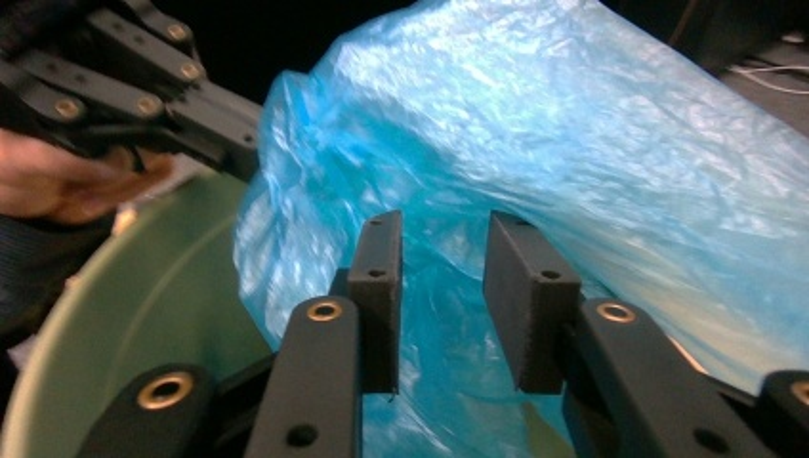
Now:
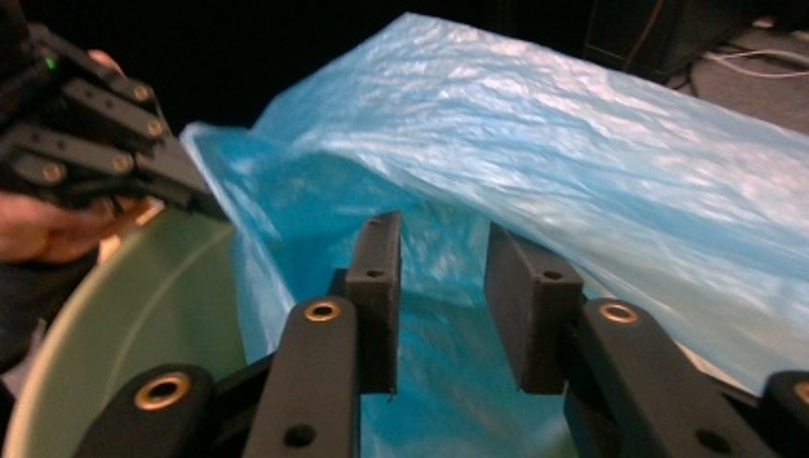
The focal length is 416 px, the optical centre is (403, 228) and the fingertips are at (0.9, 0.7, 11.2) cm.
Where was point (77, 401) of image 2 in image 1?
[77, 396]
